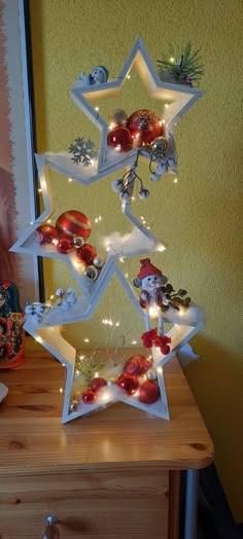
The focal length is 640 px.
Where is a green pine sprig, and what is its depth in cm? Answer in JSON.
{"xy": [182, 65], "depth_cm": 112.4}
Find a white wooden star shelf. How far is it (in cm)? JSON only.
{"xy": [116, 245], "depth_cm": 120.2}
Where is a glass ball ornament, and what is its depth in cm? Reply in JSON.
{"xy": [144, 128], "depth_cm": 110.6}
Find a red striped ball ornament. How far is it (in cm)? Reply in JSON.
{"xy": [73, 224], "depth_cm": 114.5}
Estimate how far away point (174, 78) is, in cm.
113.0
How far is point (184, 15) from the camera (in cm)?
128.5
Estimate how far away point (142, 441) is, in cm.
110.7
